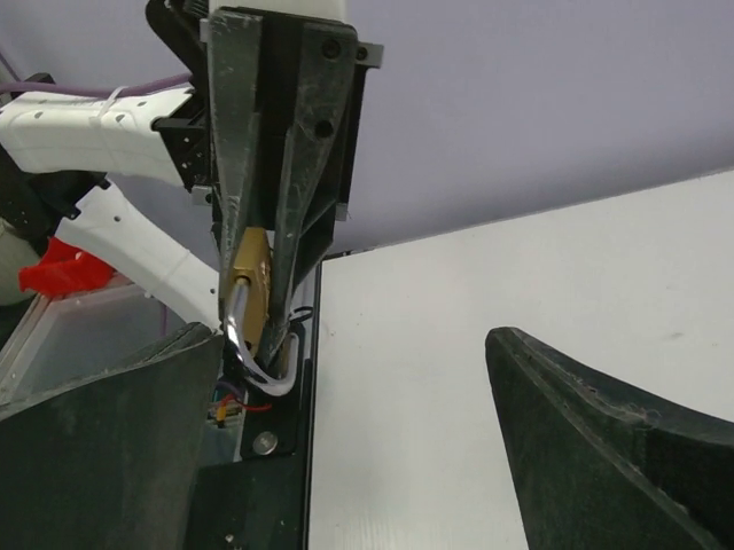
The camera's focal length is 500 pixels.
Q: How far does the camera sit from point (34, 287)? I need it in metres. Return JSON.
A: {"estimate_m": 0.921}
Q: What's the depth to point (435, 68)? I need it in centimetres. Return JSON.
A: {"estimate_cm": 65.7}
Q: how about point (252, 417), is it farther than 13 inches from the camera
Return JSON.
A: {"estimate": true}
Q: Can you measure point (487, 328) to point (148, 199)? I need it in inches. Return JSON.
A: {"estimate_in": 21.9}
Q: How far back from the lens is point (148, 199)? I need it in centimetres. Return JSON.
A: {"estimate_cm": 78.0}
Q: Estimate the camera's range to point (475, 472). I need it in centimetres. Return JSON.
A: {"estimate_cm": 50.7}
